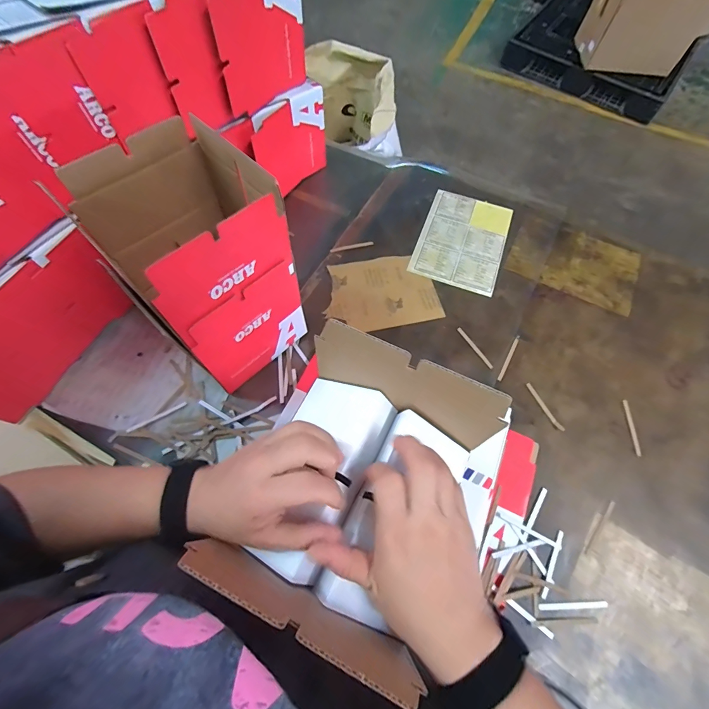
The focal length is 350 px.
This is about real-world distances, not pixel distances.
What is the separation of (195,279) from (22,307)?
34.7cm

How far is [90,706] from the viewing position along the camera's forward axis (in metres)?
0.15

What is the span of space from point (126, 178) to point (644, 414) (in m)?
0.85

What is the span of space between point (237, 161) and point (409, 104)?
6.912ft

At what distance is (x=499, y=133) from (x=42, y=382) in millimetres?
2772

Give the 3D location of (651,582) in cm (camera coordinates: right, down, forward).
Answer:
(42.0, 32.2, 50.2)

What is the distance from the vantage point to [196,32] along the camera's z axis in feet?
1.62

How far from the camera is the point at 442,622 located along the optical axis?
233 mm

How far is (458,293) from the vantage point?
2.351ft

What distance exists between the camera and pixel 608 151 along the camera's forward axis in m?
2.04

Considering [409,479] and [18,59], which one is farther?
[18,59]

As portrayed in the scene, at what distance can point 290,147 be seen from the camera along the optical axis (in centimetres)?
74.5

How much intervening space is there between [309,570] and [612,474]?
0.53m

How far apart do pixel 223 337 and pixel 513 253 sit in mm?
612

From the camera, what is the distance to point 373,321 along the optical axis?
66.9 cm

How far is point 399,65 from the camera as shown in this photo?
7.137ft

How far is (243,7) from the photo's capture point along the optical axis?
0.53 metres

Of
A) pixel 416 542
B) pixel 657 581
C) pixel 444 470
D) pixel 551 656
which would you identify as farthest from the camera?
pixel 657 581

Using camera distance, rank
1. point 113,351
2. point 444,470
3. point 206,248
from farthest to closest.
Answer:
point 113,351
point 206,248
point 444,470

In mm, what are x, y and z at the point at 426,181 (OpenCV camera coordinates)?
(170, -409, 838)

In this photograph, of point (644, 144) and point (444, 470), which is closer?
point (444, 470)

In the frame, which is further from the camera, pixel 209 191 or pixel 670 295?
pixel 670 295

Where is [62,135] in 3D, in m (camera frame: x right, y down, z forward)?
(-0.381, -0.286, 0.464)
